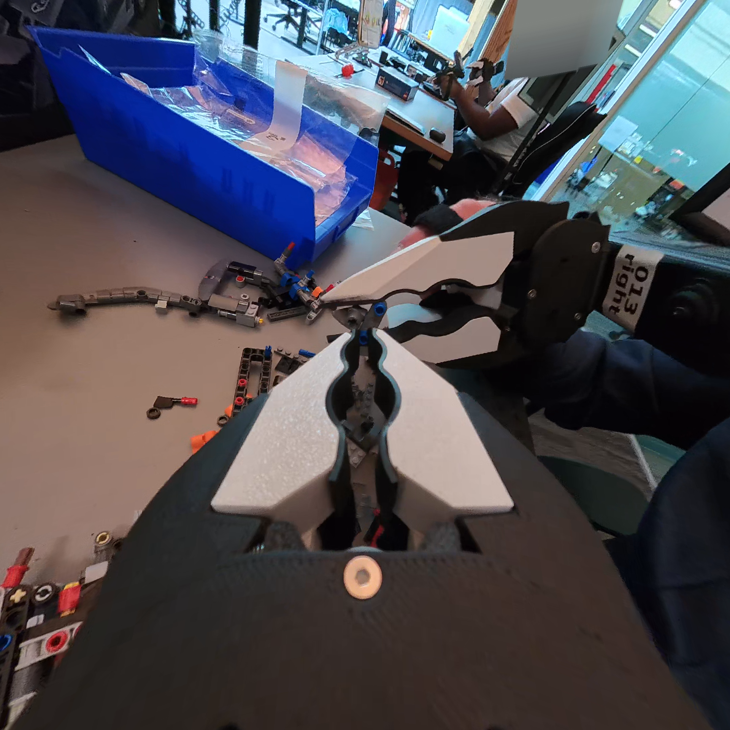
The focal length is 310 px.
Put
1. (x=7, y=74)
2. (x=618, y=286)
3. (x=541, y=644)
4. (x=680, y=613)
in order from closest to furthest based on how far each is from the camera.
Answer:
(x=541, y=644) → (x=618, y=286) → (x=680, y=613) → (x=7, y=74)

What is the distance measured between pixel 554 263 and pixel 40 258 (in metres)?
0.379

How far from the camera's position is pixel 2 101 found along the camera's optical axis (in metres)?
0.292

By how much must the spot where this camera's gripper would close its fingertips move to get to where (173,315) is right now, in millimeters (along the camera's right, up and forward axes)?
(-166, 28, 114)

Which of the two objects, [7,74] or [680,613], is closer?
[680,613]

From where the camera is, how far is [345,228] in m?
0.401

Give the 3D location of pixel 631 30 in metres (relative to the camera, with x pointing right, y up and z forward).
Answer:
(2.790, 3.499, 3.208)

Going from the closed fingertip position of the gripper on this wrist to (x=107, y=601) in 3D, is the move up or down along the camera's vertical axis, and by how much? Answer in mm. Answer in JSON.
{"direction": "down", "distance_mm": 54}

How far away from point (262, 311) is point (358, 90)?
325 mm

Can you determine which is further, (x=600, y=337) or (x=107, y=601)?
(x=600, y=337)

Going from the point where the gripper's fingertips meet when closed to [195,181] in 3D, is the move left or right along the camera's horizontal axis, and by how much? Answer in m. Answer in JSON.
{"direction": "left", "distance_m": 0.173}

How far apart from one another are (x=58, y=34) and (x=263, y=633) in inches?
19.31

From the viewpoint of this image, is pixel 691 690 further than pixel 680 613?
No

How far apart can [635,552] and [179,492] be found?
38.4cm

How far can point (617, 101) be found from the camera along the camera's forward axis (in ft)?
9.584

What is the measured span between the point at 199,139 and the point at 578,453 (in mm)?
1800

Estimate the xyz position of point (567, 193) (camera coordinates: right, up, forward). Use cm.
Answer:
(244.6, 207.3, 370.7)

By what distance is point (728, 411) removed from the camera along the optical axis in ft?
0.929

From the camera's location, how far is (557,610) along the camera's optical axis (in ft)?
0.149

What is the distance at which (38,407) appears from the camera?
0.190m

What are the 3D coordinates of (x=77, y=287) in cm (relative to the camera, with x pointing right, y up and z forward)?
(-23.3, 6.3, 24.8)

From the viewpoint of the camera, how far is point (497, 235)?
0.500 feet

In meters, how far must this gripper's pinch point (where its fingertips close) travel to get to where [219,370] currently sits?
0.156

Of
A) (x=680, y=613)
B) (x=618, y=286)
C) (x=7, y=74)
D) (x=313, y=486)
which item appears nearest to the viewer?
(x=313, y=486)

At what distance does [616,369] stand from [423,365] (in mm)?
336

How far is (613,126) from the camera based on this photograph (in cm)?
322.6

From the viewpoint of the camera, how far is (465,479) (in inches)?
2.71
